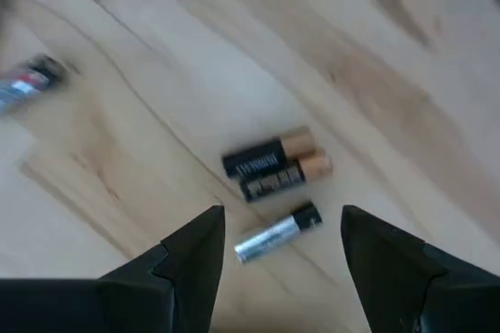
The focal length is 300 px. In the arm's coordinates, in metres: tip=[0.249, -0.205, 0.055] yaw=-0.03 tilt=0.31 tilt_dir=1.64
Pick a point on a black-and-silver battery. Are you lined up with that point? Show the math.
Black-and-silver battery: pixel (304, 218)
Spot straight below the gripper: (277, 195)
Offset right in the image: about 0.014 m
Offset up in the image: about -0.012 m
Image right, in the arm's axes = (cos(yaw), sin(yaw)) = (cos(-0.03), sin(-0.03)) = (1.000, -0.030)
Image up, in the arm's axes = (-sin(yaw), cos(yaw)) = (0.030, 1.000)
Move = offset right * image right + offset up * image up = 0.014 * (1.000, -0.030) + (-0.012) * (0.030, 1.000) = (0.014, -0.012) m
New position = tip + move = (0.249, -0.205) + (0.014, -0.012) = (0.263, -0.217) m
Length of the move = sqrt(0.014^2 + (-0.012)^2) = 0.018 m
Lined up (within 0.02 m)? 0.018 < 0.02, so yes
